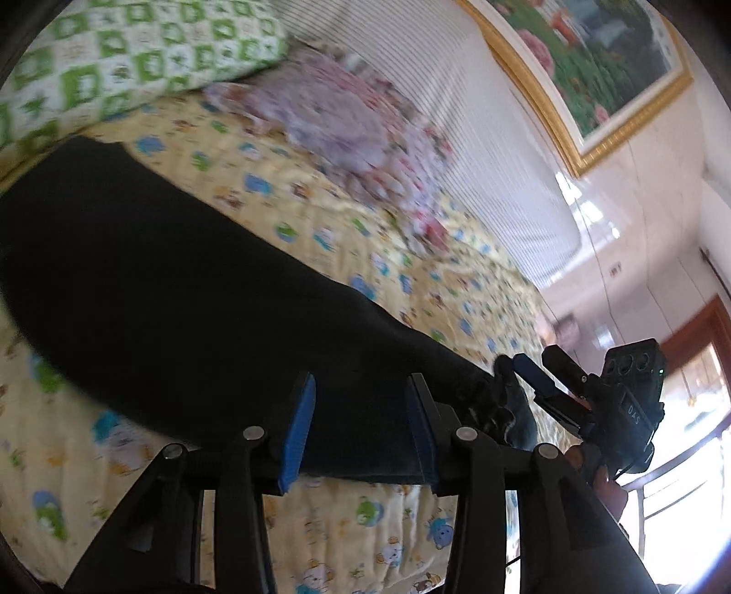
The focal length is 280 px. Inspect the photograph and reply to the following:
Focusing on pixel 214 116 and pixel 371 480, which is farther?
pixel 214 116

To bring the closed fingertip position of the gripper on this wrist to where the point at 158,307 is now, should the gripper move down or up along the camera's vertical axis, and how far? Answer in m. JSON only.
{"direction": "up", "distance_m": 0.034}

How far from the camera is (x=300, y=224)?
0.913 ft

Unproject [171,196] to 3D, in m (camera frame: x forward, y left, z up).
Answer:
(0.140, 0.120, 0.070)

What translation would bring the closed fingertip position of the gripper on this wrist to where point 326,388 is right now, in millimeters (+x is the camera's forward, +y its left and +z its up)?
(45, 21, -18)

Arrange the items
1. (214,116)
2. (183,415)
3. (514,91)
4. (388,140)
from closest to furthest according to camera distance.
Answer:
(183,415)
(214,116)
(388,140)
(514,91)

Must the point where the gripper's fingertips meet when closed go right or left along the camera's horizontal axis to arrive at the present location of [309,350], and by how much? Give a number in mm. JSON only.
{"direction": "left", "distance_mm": 33}

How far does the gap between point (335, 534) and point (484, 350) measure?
0.341 metres

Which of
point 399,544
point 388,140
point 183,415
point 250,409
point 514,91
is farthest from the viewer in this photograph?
point 514,91

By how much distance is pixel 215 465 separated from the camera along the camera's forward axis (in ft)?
0.214

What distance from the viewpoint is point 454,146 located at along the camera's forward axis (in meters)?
0.547

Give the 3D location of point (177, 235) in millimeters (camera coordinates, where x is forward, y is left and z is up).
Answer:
(138, 107, 43)

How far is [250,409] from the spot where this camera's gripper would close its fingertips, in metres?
0.062

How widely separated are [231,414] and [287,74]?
0.461 metres

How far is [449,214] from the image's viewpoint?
59.0 cm

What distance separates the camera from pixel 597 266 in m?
1.120

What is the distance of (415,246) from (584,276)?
1365 millimetres

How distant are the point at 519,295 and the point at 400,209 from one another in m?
0.571

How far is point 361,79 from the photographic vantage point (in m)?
0.417

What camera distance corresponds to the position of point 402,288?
373 mm

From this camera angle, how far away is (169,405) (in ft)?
0.353

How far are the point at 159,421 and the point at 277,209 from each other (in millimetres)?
224

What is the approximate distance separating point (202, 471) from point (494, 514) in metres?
0.077

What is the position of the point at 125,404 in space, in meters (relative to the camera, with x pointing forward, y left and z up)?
(0.093, 0.110, -0.046)

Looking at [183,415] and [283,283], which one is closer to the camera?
[183,415]

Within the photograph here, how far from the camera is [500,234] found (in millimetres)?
739

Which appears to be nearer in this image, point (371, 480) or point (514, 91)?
point (371, 480)
